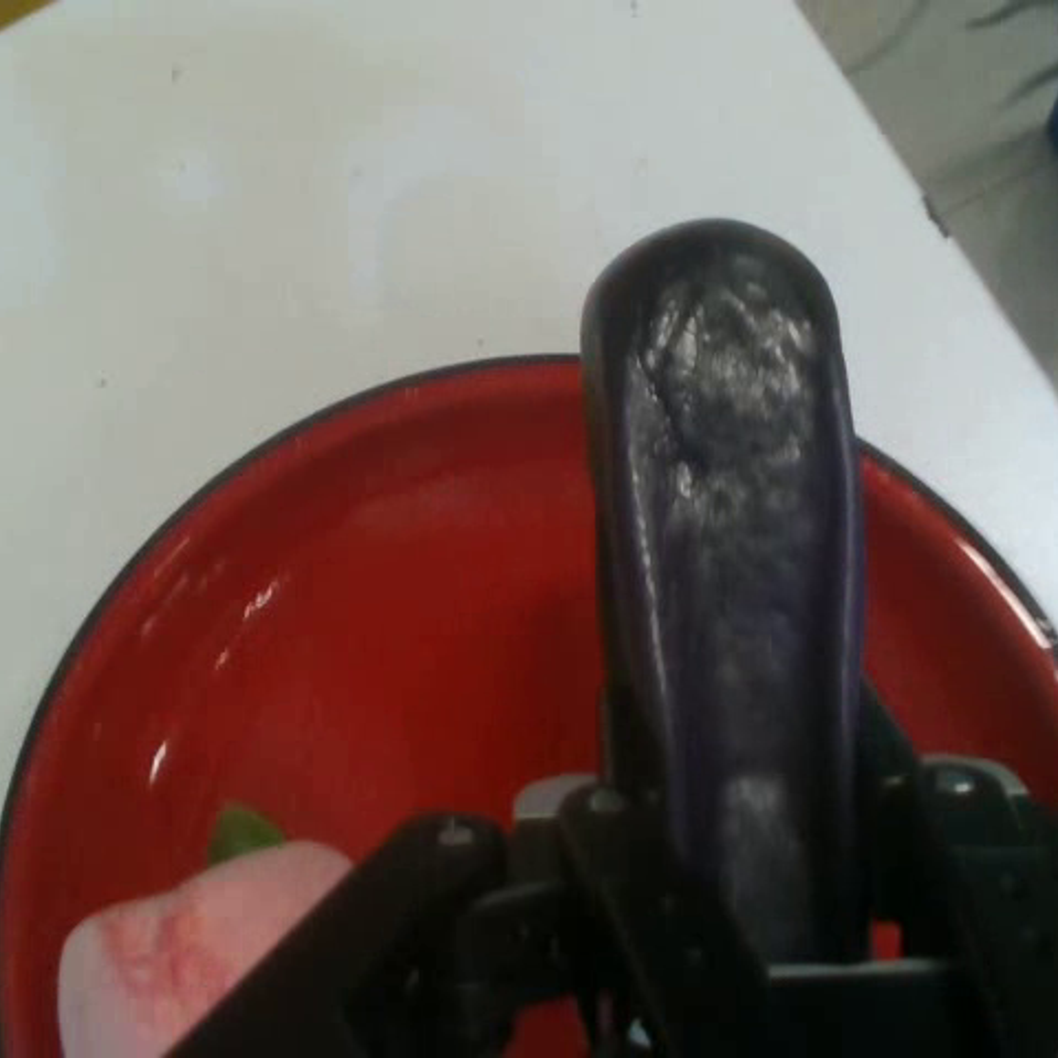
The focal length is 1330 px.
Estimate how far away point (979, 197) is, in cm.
92.3
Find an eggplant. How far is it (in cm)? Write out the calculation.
Pixel: (732, 554)
Edge pixels: (601, 600), (861, 584)
Size in pixels = √((861 − 601)² + (600 − 584)²) = 260 px
True size ≈ 3.2 cm
Depth = focal length × true size ÷ size in pixels = 1330 × 3.2 ÷ 260 = 16.4 cm
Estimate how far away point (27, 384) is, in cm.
37.1
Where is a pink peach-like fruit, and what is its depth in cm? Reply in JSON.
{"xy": [192, 959], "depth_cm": 26.0}
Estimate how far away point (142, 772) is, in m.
0.325
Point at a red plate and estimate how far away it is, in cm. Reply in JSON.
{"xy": [360, 640], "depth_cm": 33.3}
